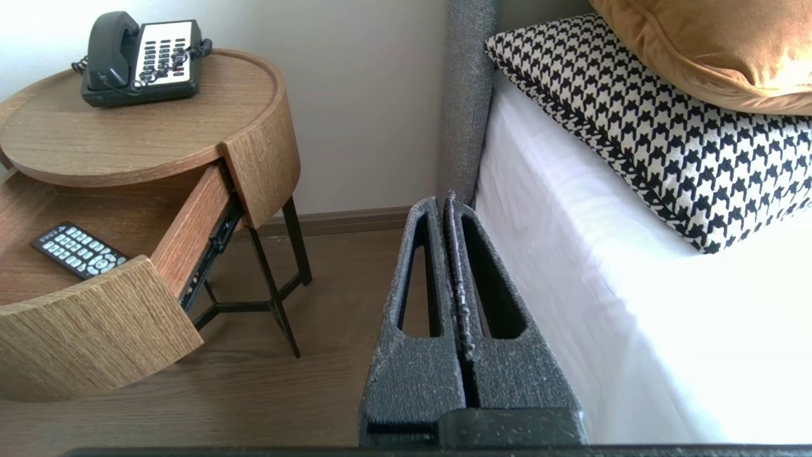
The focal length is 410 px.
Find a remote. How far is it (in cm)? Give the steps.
Location: (78, 249)
Endpoints: (68, 270), (90, 234)
Size in pixels = √((90 - 68)² + (270 - 234)²) = 42 px
True size ≈ 5.1 cm
Distance from the camera = focal length × true size / size in pixels = 410 × 5.1 / 42 = 49.8 cm
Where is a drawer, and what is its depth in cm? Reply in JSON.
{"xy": [94, 323], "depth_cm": 36.4}
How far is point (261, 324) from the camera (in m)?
1.027
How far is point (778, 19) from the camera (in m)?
0.311
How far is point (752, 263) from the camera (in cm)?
37.6
